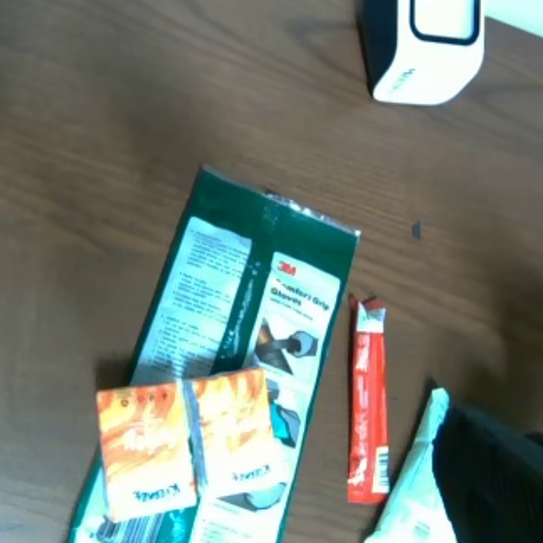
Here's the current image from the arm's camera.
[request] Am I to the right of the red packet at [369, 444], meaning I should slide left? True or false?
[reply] False
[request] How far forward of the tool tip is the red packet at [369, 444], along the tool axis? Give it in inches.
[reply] Looking down the gripper's axis, the fingertips are behind the red packet at [369, 444] by 8.7 inches.
